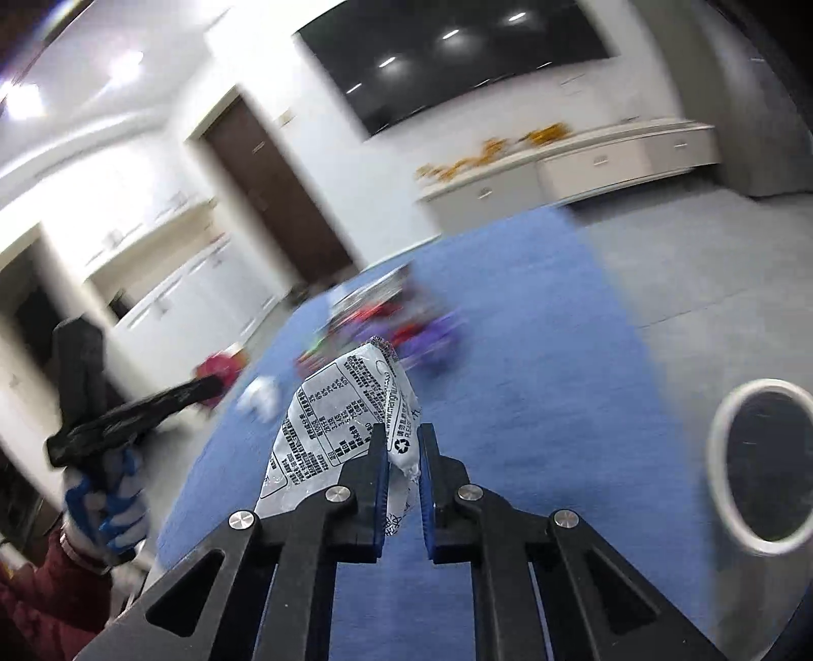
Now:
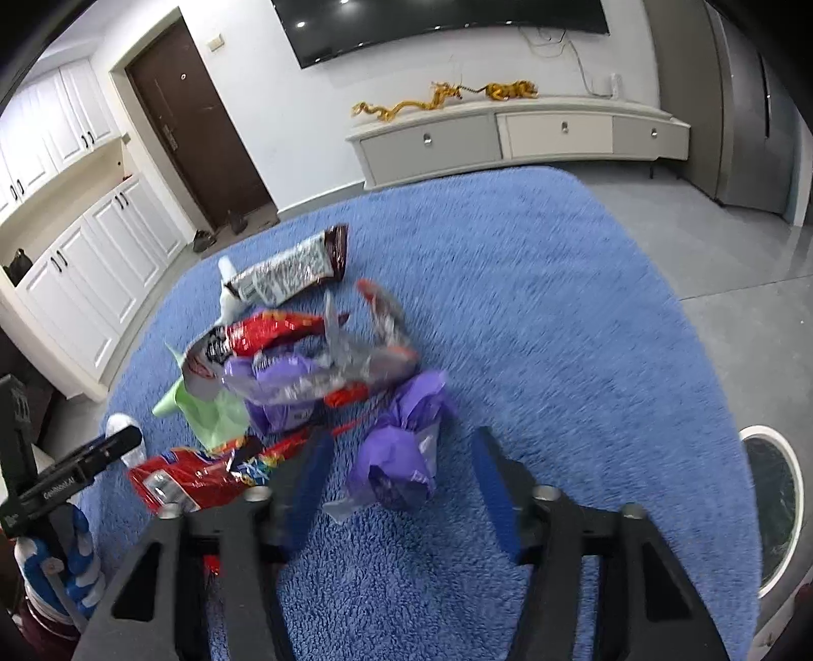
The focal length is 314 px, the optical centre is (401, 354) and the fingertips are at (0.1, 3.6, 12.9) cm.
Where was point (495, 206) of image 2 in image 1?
[504, 250]
